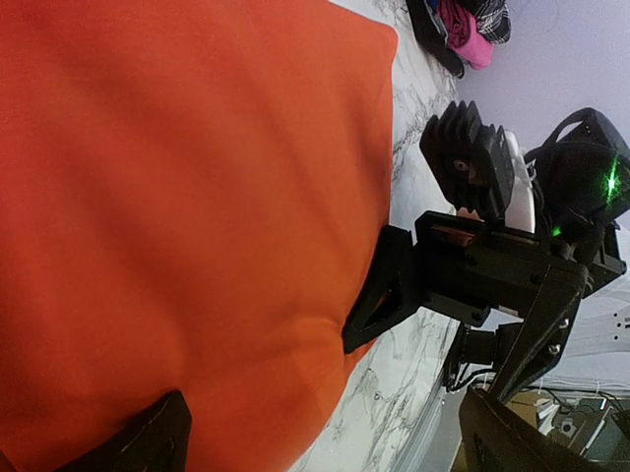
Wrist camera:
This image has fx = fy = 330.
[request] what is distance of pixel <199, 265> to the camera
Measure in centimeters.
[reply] about 9.6 cm
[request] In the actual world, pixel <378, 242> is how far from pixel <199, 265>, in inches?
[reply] about 4.8 in
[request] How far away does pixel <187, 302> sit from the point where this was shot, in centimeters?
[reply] about 9.4 cm
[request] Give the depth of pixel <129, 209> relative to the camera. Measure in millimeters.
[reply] about 77 mm
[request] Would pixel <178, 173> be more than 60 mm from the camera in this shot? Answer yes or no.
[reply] yes
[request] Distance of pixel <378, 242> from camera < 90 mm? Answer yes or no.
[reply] no
